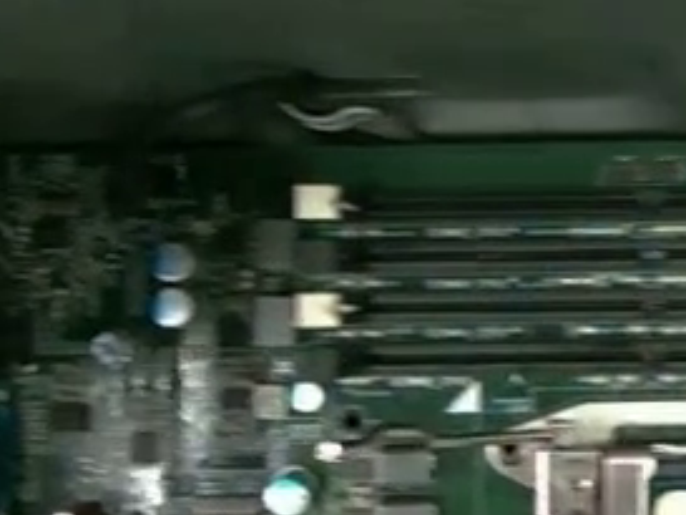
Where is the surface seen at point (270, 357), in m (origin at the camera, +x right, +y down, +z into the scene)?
(-0.014, 0.020, 0.207)

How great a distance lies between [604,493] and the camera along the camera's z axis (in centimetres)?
19.0

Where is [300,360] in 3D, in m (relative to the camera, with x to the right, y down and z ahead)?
(-0.007, 0.019, 0.188)

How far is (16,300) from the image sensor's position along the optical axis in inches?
8.52

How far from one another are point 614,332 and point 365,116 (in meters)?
0.07

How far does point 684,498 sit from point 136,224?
0.405ft

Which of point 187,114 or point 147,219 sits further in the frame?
point 147,219

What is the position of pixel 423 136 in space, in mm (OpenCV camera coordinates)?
(17, -25, 203)

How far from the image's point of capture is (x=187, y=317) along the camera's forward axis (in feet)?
0.69

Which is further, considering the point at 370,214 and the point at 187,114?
the point at 370,214

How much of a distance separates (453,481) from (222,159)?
0.08 meters

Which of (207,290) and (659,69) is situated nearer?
(659,69)

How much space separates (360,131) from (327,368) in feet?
0.16

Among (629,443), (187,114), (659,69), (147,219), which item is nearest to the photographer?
(659,69)

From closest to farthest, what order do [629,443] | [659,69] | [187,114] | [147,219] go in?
[659,69], [187,114], [629,443], [147,219]

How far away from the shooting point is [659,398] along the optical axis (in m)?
0.19

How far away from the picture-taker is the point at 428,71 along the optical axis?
161mm

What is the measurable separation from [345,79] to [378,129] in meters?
0.03

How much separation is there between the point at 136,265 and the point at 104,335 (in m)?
0.02

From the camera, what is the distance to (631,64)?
5.74 inches

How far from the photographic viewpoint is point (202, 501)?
0.688 ft

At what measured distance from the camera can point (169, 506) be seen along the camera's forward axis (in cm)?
21.1

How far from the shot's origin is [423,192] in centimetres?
20.3
